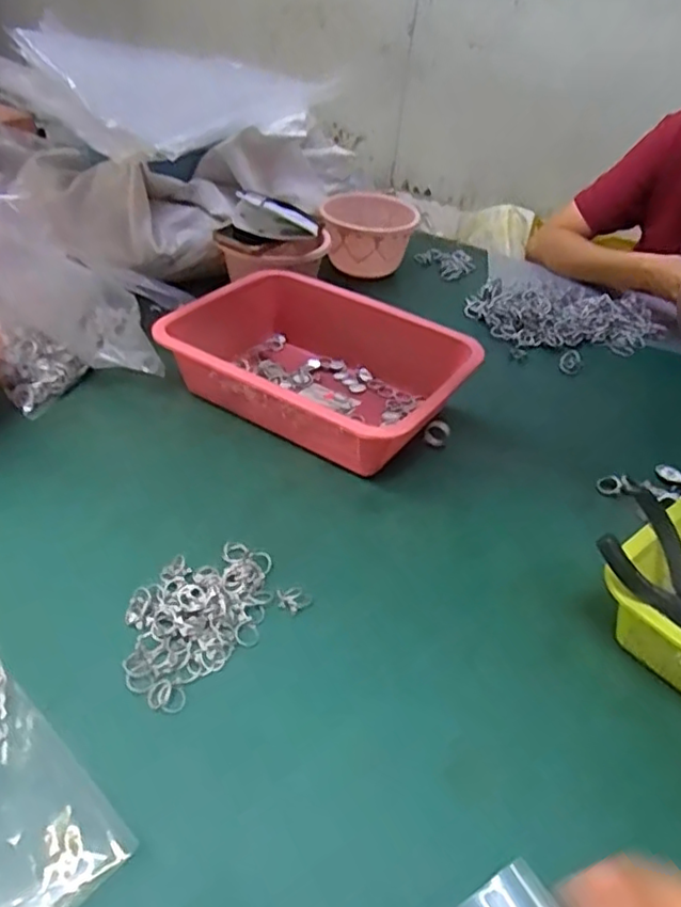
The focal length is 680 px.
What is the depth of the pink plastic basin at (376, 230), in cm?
101.2
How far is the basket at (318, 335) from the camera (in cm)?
72.8
